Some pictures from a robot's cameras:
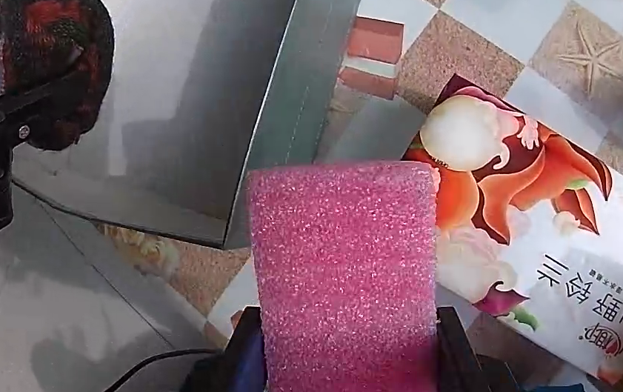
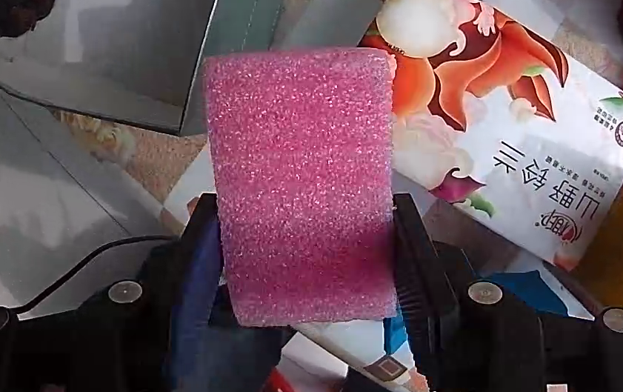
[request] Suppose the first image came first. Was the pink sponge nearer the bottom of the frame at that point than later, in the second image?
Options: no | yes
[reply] yes
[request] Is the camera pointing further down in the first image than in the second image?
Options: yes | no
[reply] no
